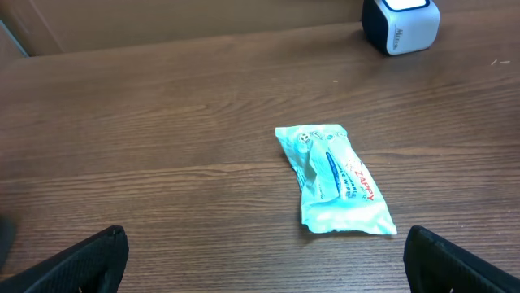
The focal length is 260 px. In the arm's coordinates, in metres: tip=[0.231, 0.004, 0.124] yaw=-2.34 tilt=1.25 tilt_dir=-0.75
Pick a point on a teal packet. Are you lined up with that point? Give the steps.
Teal packet: pixel (344, 204)
Going straight down, the gripper lands: below the image
Error right in the image ≈ 0.066 m
Error up in the image ≈ 0.087 m
Image right, in the arm's axes = (cos(yaw), sin(yaw)) = (cos(-2.34), sin(-2.34)) = (-0.696, -0.718)
Image up, in the arm's axes = (-sin(yaw), cos(yaw)) = (0.718, -0.696)
Move = error right * image right + error up * image up = 0.066 * (-0.696, -0.718) + 0.087 * (0.718, -0.696) = (0.017, -0.108) m
Target = tip + move = (0.231, 0.004) + (0.017, -0.108) = (0.248, -0.104) m
Length of the move = sqrt(0.017^2 + (-0.108)^2) = 0.109 m
Lined up (within 0.02 m)? 0.109 >= 0.02, so no
